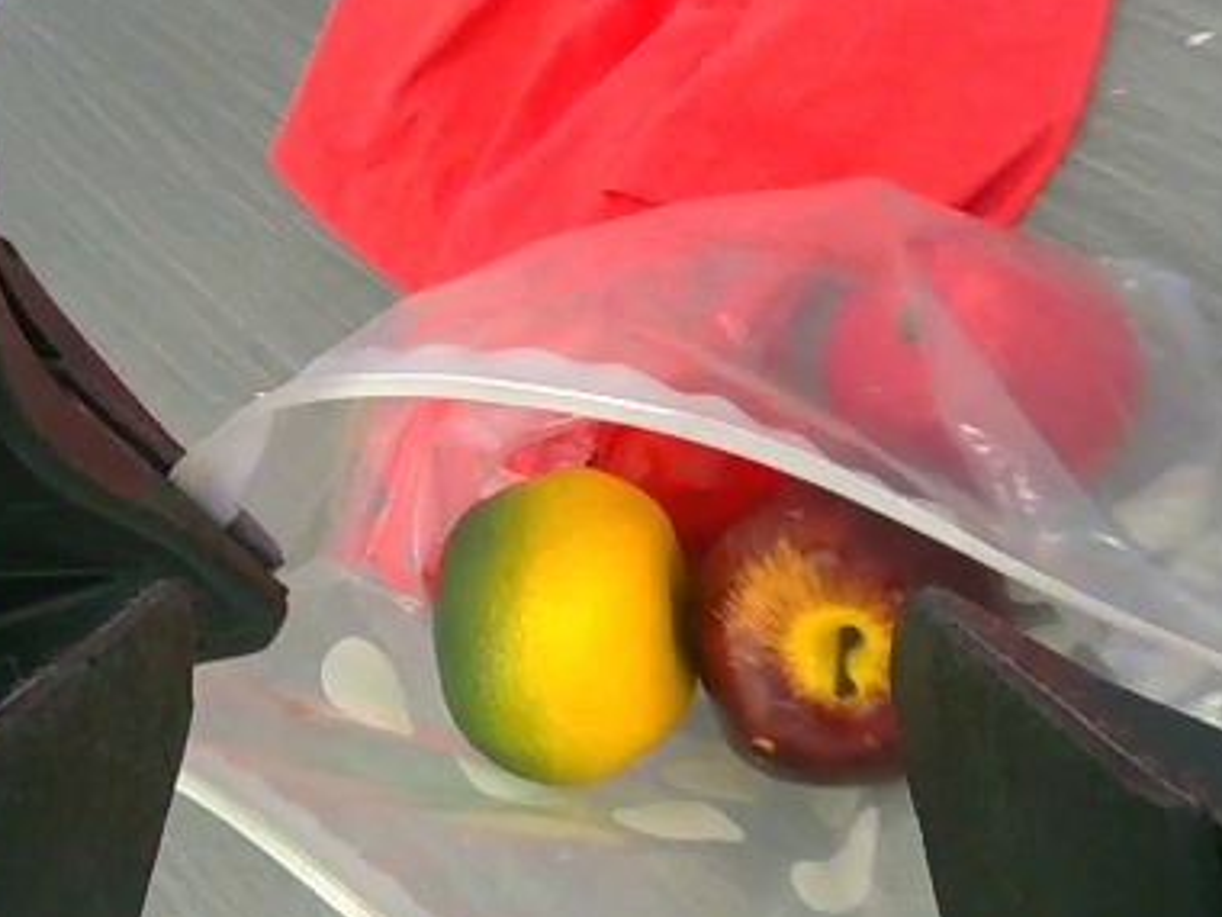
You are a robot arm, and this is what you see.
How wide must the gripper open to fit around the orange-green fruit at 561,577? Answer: 56 mm
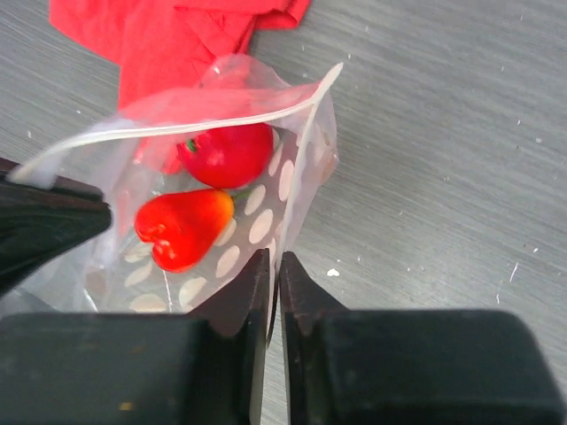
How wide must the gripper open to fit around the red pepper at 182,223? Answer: 54 mm
